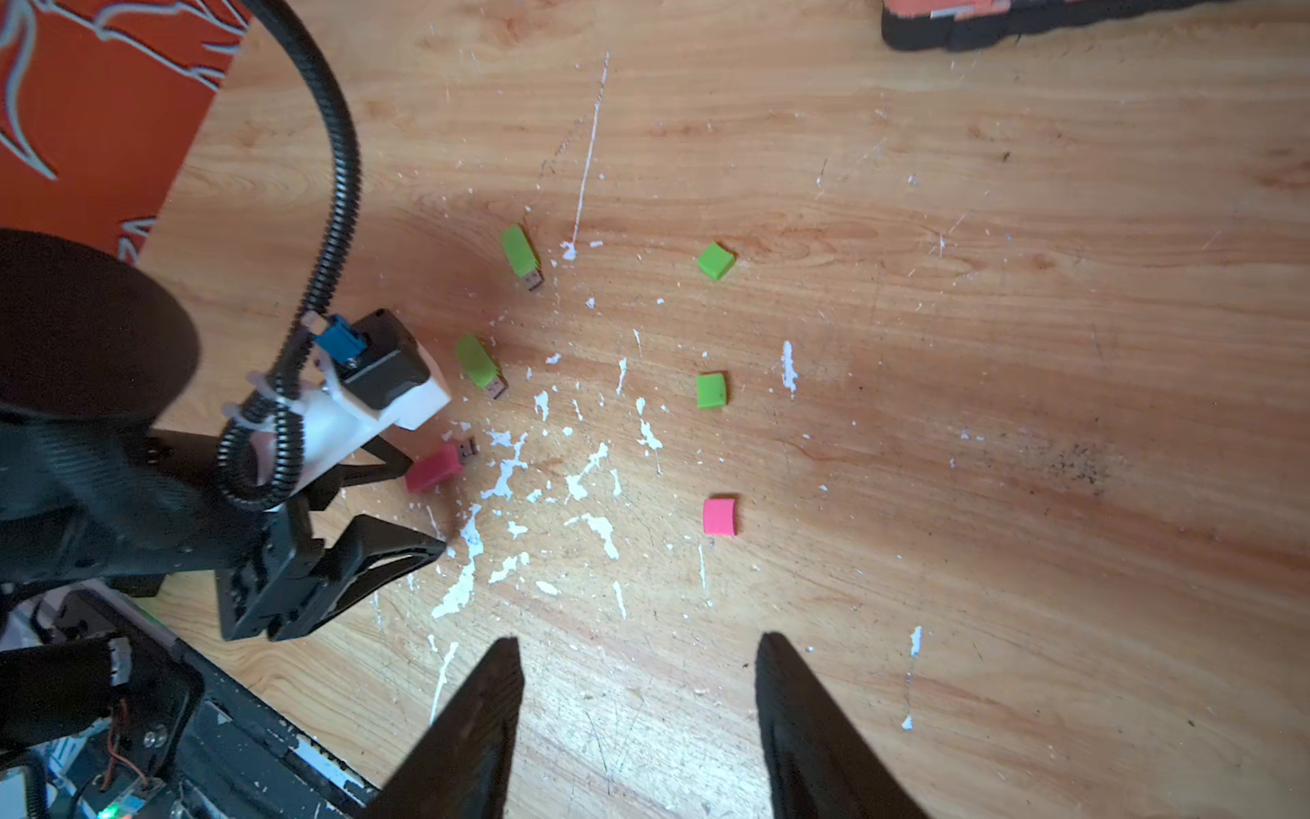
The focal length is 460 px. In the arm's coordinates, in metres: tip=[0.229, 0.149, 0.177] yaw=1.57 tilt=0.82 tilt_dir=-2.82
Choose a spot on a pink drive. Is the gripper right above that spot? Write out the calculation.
Pink drive: pixel (434, 469)
Spot straight below the gripper: (741, 597)
Offset right in the picture ≈ -0.207 m
Offset up in the picture ≈ 0.071 m
Picture right, in the arm's axes = (cos(yaw), sin(yaw)) = (cos(1.57), sin(1.57)) = (0.001, 1.000)
Picture up, in the arm's axes = (-sin(yaw), cos(yaw)) = (-1.000, 0.001)
Move = offset right × picture right + offset up × picture up = -0.207 × (0.001, 1.000) + 0.071 × (-1.000, 0.001) = (-0.071, -0.207) m
Goal = tip + move = (0.229, 0.149) + (-0.071, -0.207) = (0.158, -0.058) m
Length of the move = √((-0.071)² + (-0.207)²) = 0.219 m
Lined up (within 0.02 m)? 0.219 ≥ 0.02, so no
